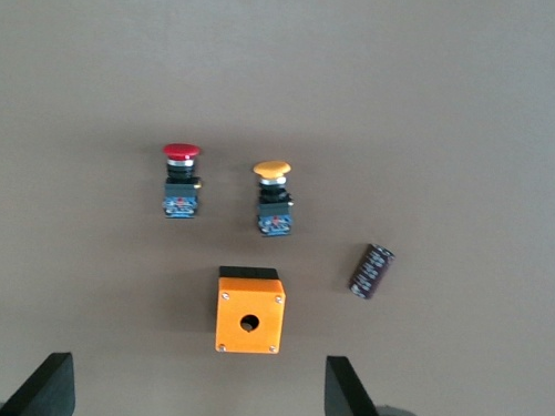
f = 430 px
How far would the fingers have to move in a straight line to touch the red-capped button?
1) 62.4 cm
2) 31.3 cm
3) 248.1 cm
4) 124.4 cm

2)

What's the fingertip-to-target distance if the target is the orange box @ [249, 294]?
1) 30.5 cm
2) 15.5 cm

1)

